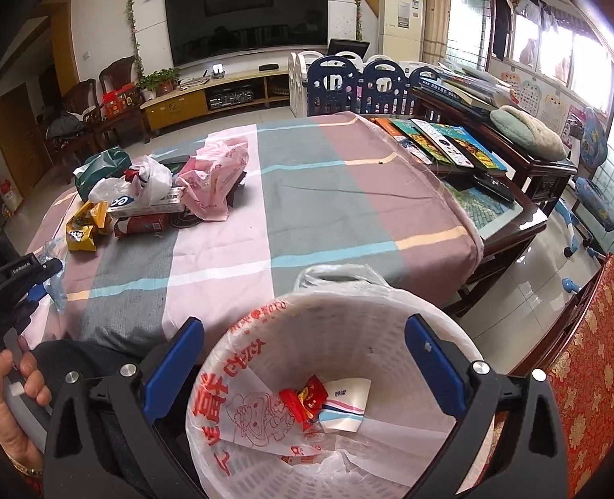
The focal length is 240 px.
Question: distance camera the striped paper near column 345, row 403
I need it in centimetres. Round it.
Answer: 31

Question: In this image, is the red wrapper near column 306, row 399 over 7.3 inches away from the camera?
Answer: Yes.

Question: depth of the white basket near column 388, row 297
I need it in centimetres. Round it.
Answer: 23

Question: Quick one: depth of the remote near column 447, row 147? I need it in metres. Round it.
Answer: 0.40

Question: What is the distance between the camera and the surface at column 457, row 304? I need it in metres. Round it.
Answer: 0.64

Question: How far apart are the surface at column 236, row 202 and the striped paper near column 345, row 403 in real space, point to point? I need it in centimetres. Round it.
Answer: 35

